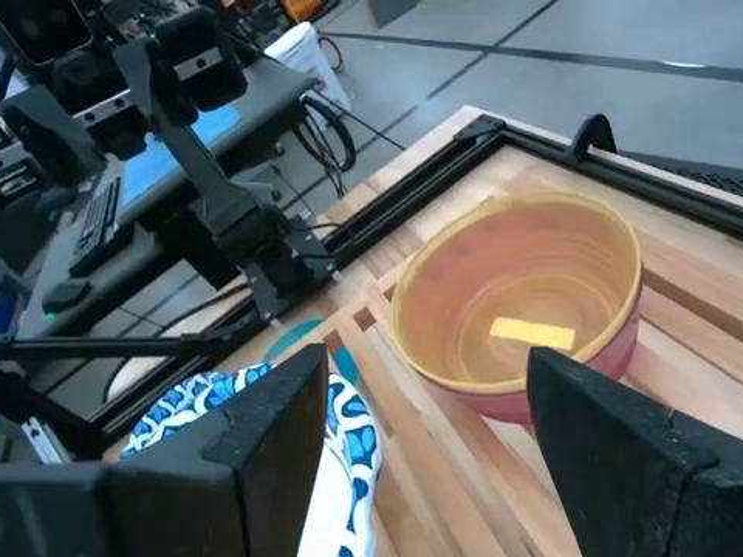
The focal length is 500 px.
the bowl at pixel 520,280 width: 114 millimetres
